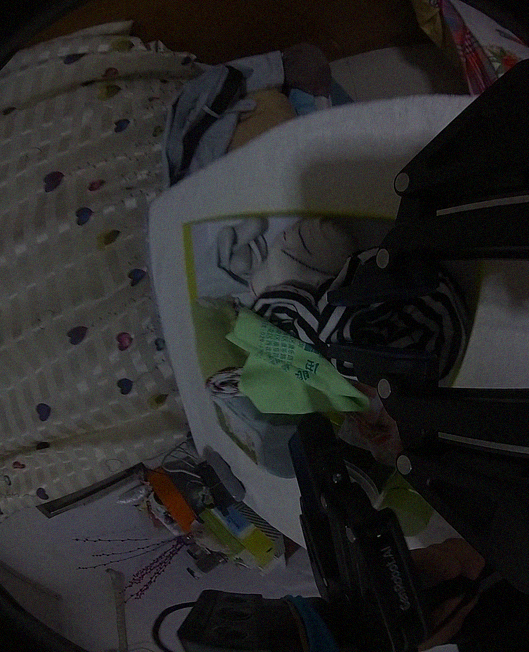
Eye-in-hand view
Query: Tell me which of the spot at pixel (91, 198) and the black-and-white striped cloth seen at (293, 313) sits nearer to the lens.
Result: The black-and-white striped cloth seen at (293, 313), it seems.
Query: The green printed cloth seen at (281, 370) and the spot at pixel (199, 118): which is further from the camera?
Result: The spot at pixel (199, 118).
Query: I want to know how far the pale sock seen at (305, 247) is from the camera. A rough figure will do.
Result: The depth is 0.14 meters.
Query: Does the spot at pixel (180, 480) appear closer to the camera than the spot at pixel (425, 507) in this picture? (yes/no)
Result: No.
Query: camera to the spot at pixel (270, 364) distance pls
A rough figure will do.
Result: Estimated at 0.16 meters.
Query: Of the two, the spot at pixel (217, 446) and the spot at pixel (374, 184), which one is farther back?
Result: The spot at pixel (217, 446), it's more distant.
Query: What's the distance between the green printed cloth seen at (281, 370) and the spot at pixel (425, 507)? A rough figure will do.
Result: The distance is about 0.16 meters.
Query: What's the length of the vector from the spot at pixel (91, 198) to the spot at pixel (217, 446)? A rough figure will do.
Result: roughly 0.69 meters
